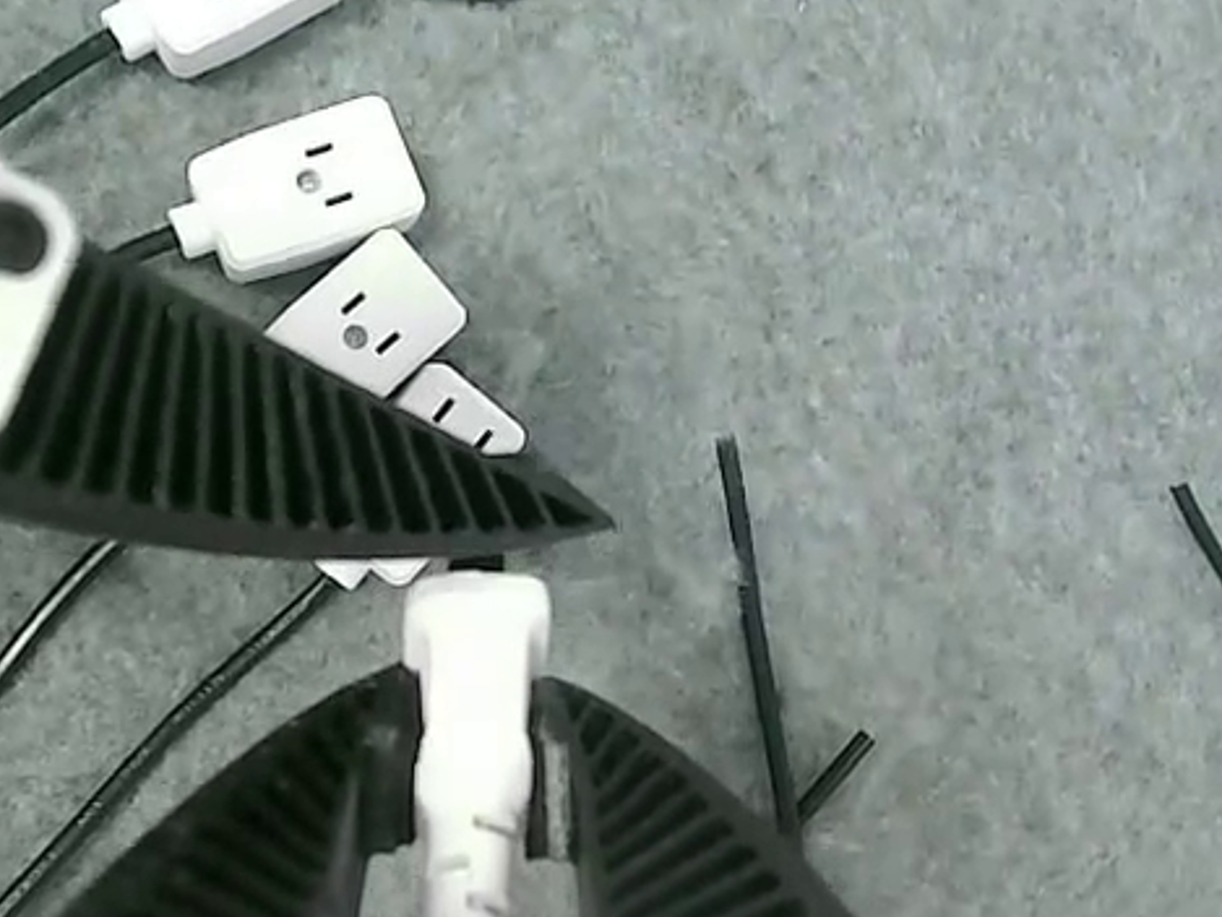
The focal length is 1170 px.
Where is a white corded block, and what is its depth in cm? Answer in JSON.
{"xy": [475, 629], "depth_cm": 13.1}
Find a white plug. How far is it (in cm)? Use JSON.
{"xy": [290, 194], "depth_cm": 27.5}
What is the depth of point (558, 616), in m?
0.31
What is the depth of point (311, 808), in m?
0.11
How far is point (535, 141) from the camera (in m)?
0.31
